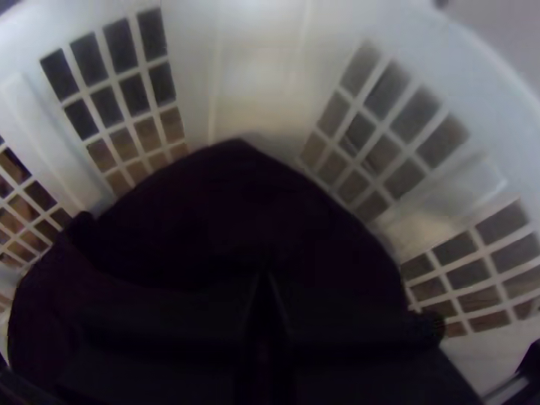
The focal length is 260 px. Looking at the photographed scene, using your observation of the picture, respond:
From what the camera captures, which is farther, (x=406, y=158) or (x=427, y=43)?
(x=406, y=158)

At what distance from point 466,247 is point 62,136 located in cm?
28.3

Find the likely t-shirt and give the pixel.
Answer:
(235, 202)

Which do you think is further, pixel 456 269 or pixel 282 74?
pixel 282 74

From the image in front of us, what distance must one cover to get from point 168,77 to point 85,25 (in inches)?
2.99

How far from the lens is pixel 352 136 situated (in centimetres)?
17.1

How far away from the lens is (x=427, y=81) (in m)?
0.111

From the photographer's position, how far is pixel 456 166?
0.119 metres

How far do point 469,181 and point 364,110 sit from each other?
0.260 feet

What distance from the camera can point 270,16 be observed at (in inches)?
5.54

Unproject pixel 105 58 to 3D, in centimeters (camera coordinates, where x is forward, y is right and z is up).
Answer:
(12.3, -10.5, 9.4)

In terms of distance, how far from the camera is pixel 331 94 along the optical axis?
0.166 meters

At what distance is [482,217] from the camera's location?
114mm

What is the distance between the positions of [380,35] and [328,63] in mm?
45

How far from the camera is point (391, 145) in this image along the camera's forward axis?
15.0 centimetres

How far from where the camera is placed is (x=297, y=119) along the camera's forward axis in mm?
201

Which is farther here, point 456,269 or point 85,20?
point 456,269

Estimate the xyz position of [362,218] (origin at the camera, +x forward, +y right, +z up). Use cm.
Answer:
(20.1, 7.5, -1.3)
